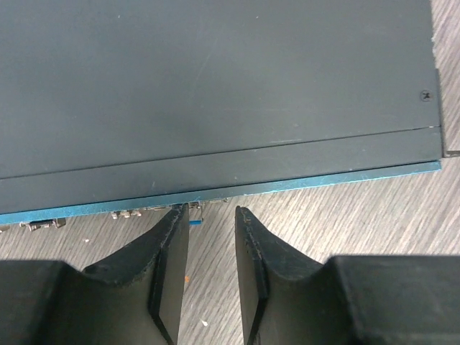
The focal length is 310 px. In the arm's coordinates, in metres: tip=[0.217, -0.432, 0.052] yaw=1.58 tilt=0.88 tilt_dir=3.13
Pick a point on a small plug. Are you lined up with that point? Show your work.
Small plug: at (196, 210)
Going straight down, the gripper lands at: (209, 205)
Error right in the image ≈ -0.008 m
Error up in the image ≈ -0.003 m
Image right, in the arm's axes = (cos(yaw), sin(yaw)) = (cos(1.58), sin(1.58)) = (-0.009, 1.000)
Image up, in the arm's axes = (-sin(yaw), cos(yaw)) = (-1.000, -0.009)
Move = error right × image right + error up × image up = -0.008 × (-0.009, 1.000) + (-0.003) × (-1.000, -0.009) = (0.003, -0.008) m
Target = tip + move = (0.217, -0.432) + (0.003, -0.008) = (0.220, -0.440) m
Distance to move = √(0.003² + (-0.008)²) = 0.009 m
Lined up (within 0.02 m)? 0.009 < 0.02, so yes
